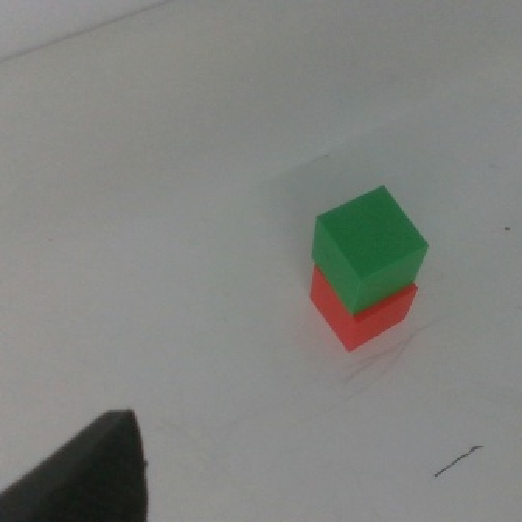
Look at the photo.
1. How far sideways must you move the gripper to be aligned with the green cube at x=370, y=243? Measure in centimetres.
1.4 right
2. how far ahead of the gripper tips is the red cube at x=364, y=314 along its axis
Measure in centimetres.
30.9
